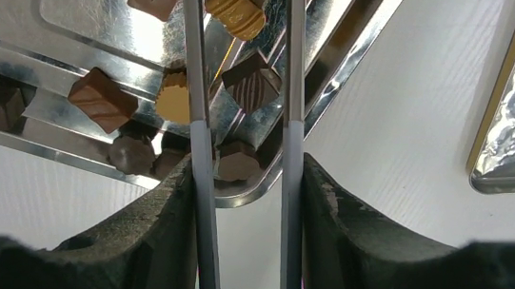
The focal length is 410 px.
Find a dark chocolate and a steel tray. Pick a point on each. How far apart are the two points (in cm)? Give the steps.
Dark chocolate: at (107, 105), depth ≈ 23.4 cm
Steel tray: at (36, 31), depth ≈ 22.3 cm
Difference across the image ≈ 5.3 cm
Depth difference = 23.4 - 22.3 = 1.1 cm
Total distance = √(difference across the image² + depth difference²) = √(5.3² + 1.1²) = 5.4 cm
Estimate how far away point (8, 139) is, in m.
0.253
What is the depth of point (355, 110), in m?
0.263
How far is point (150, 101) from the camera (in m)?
0.252
